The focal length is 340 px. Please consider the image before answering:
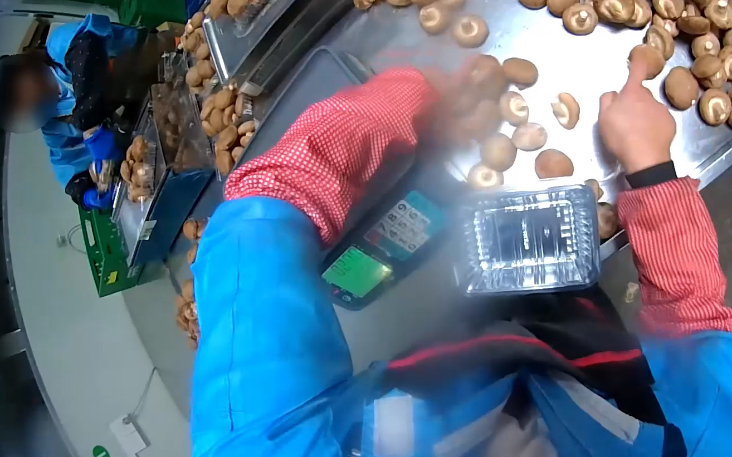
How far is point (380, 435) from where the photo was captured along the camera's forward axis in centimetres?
17.2

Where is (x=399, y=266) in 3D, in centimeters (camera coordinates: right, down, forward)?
(5.4, 6.1, 55.7)

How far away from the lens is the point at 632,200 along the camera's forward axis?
26.2 cm

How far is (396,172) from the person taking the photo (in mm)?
400

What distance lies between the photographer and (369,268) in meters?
0.557

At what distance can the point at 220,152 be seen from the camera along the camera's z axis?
0.688 m

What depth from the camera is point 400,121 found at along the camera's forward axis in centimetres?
33.5

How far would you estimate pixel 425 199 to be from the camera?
0.472 meters

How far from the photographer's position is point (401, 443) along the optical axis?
163 mm

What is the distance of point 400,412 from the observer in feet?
0.601
